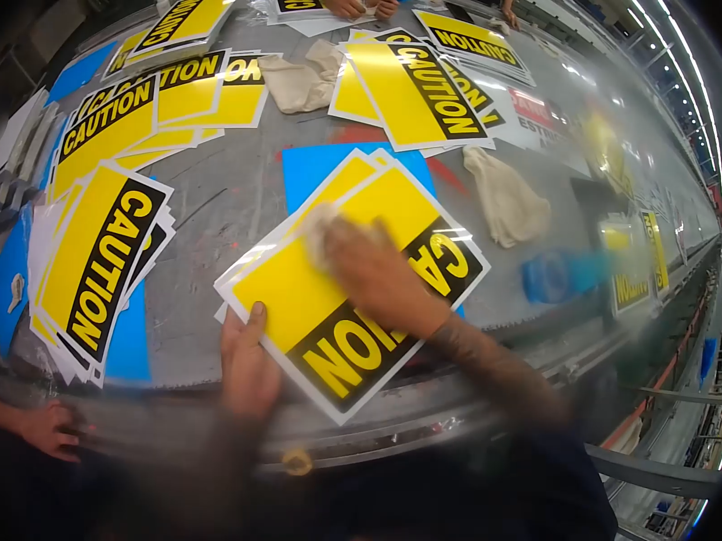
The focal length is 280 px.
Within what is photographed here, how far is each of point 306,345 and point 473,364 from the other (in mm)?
221

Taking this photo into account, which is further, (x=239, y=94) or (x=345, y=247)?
(x=239, y=94)

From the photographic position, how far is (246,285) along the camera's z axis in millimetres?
337

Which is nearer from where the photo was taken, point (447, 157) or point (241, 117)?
point (241, 117)

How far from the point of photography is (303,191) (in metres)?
0.414

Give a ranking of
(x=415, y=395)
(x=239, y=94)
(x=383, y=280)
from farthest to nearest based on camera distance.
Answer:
(x=239, y=94), (x=415, y=395), (x=383, y=280)

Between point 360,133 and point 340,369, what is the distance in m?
0.388

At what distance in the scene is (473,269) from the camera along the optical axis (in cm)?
43.4

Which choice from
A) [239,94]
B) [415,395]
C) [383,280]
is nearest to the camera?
[383,280]

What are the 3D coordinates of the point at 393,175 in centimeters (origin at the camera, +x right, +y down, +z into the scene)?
(5.5, -15.7, 43.7)

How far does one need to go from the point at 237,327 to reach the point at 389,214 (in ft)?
0.894

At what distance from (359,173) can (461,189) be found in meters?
0.190

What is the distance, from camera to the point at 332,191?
1.339ft

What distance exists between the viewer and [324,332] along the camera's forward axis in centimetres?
36.5

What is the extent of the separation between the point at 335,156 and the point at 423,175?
15.4 centimetres

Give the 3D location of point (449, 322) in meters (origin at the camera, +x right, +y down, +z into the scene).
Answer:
(0.114, 0.067, 0.340)

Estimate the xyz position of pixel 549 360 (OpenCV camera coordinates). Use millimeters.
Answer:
(371, 175, 430)

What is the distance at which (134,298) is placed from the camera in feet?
1.092

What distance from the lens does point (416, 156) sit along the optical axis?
460 millimetres

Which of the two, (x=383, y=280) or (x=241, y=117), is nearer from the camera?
(x=383, y=280)

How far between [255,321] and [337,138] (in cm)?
33.2

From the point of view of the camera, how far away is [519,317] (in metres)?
0.442

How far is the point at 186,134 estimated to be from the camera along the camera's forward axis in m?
0.390
